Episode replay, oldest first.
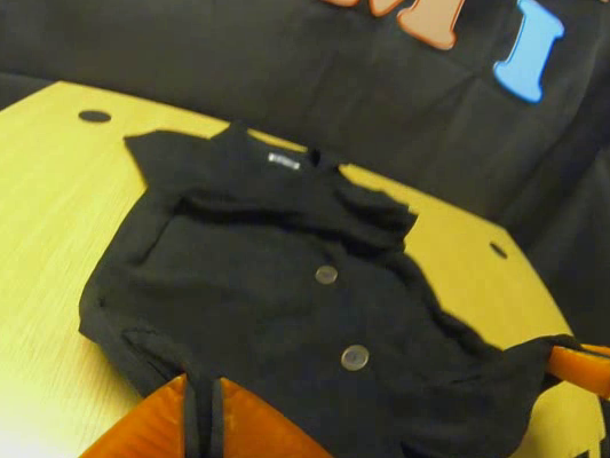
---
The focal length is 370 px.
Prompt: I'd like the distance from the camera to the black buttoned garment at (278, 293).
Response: 0.293 m

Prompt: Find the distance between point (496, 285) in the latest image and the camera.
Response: 0.572 m

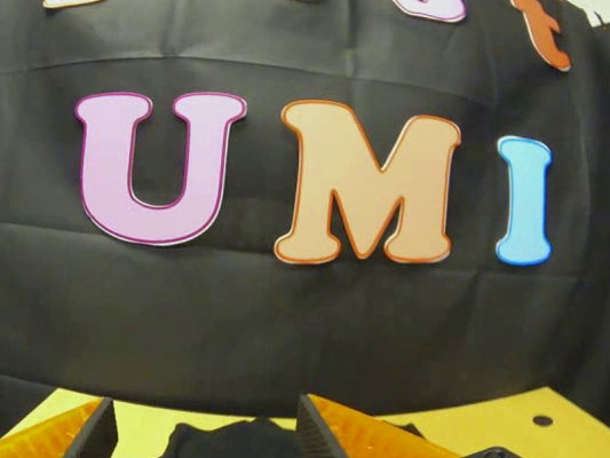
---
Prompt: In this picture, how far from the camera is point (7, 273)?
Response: 0.488 m

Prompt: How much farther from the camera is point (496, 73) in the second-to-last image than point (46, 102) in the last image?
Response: 0.161 m

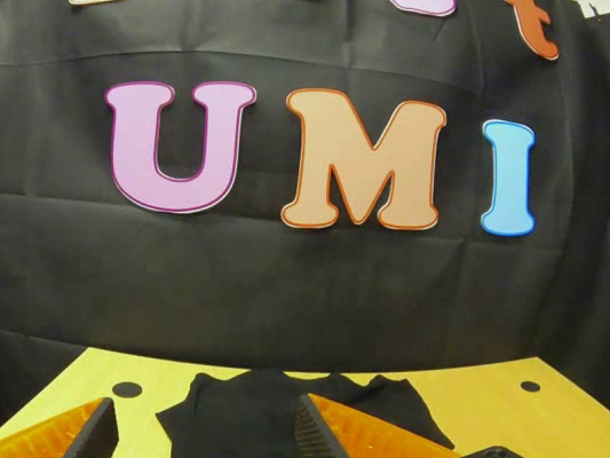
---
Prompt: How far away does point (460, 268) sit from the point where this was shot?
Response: 0.765 m

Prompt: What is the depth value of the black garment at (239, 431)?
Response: 0.451 m

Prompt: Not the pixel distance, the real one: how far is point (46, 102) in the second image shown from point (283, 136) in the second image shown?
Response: 0.453 m

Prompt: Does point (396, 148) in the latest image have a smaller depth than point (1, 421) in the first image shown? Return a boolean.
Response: false

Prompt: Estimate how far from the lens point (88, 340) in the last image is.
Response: 0.648 m

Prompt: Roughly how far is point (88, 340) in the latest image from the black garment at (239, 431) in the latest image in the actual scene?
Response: 0.429 m

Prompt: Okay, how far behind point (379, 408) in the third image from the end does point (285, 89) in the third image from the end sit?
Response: 0.415 m

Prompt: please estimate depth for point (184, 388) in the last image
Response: 0.535 m

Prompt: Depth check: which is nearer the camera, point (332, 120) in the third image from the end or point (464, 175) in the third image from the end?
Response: point (332, 120) in the third image from the end

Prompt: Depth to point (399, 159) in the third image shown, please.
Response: 0.718 m

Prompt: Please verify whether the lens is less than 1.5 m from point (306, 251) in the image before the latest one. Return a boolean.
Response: true

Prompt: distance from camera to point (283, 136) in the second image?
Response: 0.588 m

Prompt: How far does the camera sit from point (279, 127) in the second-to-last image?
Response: 0.587 m

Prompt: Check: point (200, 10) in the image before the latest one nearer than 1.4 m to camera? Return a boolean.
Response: true

